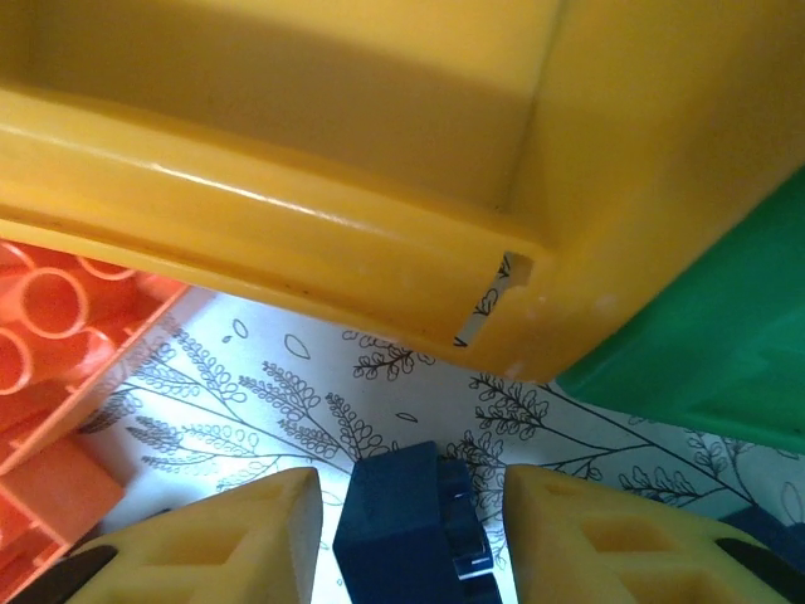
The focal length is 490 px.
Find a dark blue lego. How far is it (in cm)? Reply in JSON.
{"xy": [411, 544], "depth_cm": 8.1}
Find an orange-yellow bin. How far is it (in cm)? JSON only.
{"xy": [219, 132], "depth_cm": 6.0}
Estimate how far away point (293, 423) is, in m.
0.112
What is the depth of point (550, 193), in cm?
6.7
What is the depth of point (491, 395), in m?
0.110
